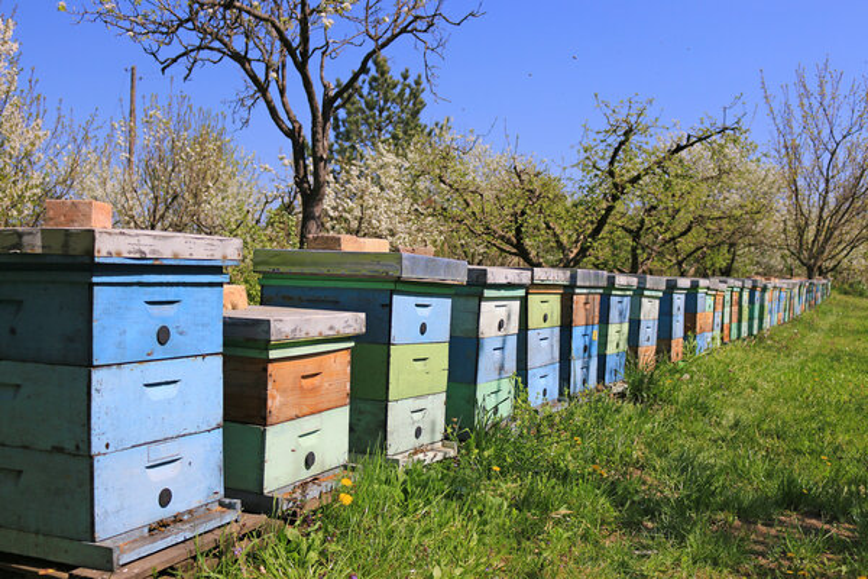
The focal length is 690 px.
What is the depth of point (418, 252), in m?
4.078
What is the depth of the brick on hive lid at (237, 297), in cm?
318.9
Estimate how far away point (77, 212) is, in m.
2.375
